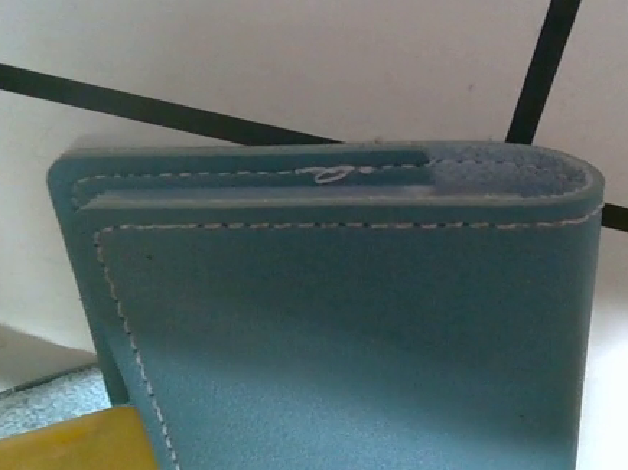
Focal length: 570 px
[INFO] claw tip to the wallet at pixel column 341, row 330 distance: 1.1 inches
